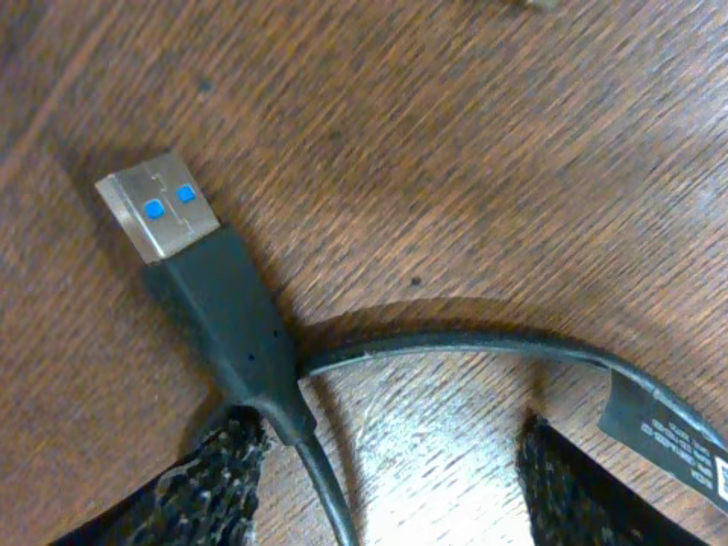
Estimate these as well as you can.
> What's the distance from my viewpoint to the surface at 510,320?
Depth: 84mm.
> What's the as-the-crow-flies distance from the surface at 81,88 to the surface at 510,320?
76mm or so.
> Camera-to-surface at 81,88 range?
Estimated at 75mm.
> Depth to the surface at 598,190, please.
Its depth is about 74mm.
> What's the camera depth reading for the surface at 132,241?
About 76mm from the camera.
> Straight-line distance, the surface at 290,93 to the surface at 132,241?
32mm
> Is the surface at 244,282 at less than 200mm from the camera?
Yep
